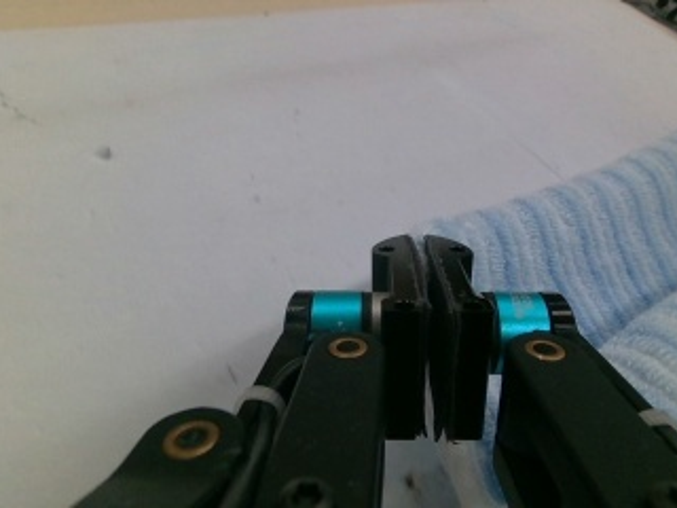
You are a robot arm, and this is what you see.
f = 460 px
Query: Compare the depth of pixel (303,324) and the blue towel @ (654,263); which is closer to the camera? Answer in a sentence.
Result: In the depth comparison of pixel (303,324) and the blue towel @ (654,263), the closer one is pixel (303,324).
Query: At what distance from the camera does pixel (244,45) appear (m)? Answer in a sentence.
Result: Looking through the camera, pixel (244,45) is about 0.248 m away.
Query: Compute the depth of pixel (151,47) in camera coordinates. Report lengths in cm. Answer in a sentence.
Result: The distance from the camera to pixel (151,47) is 23.0 cm.
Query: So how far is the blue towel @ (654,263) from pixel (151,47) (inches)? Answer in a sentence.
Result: Pixel (151,47) lies at a distance from the blue towel @ (654,263) of about 10.1 in.
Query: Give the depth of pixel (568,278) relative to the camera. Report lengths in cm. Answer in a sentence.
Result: The z-distance from the camera to pixel (568,278) is 17.5 cm.
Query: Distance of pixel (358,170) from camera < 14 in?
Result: yes
